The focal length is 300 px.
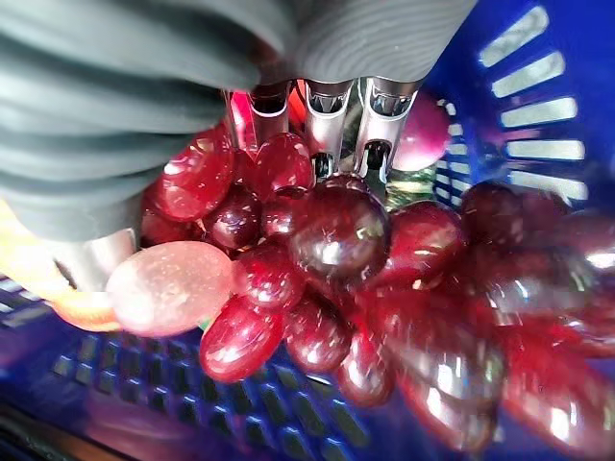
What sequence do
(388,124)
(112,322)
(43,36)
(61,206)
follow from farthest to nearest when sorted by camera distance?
(388,124)
(112,322)
(61,206)
(43,36)

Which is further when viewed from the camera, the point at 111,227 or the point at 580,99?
the point at 580,99

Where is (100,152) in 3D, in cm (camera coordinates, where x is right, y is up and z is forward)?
(-3.5, 1.8, 5.4)

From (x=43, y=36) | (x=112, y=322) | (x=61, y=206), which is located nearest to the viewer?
(x=43, y=36)

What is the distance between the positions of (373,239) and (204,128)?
0.143ft

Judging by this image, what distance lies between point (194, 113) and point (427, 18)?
6.6 cm

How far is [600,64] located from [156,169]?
0.148 metres

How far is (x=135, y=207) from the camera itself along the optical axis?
76mm

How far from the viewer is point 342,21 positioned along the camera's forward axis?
0.261 ft

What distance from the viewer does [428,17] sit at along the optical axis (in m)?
0.079

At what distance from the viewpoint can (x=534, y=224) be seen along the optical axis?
80 mm

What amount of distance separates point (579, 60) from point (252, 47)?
4.92 inches

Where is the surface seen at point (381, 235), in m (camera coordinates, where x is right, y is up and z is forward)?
(0.020, 0.003, 0.070)

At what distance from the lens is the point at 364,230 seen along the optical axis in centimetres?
7.0

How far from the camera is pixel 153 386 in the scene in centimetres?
22.5

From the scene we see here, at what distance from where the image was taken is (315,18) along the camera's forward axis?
0.254 ft

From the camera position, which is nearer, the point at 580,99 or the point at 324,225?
the point at 324,225

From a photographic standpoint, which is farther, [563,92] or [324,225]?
[563,92]

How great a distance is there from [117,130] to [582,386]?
118 millimetres

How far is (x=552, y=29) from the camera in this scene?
113 mm

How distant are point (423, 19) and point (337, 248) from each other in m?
0.065

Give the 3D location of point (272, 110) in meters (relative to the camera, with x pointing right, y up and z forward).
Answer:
(-0.008, 0.050, 0.109)

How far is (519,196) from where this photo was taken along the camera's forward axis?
8.8cm
